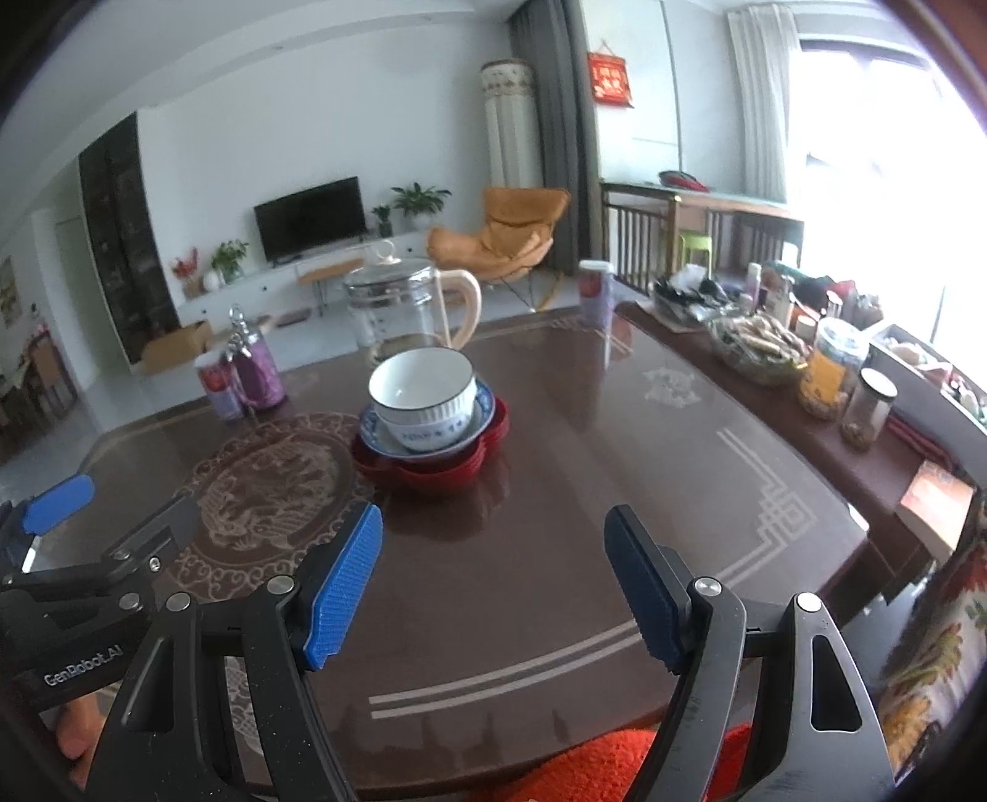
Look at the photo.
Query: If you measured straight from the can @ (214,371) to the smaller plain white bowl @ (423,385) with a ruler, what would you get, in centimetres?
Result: 40.3cm
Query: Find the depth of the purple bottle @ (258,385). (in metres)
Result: 0.552m
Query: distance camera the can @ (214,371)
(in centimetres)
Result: 51.5cm
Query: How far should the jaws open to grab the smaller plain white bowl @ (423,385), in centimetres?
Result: 11.4cm
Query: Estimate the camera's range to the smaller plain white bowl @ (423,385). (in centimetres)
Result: 40.9cm
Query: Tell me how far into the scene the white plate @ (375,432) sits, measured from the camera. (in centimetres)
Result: 40.8cm
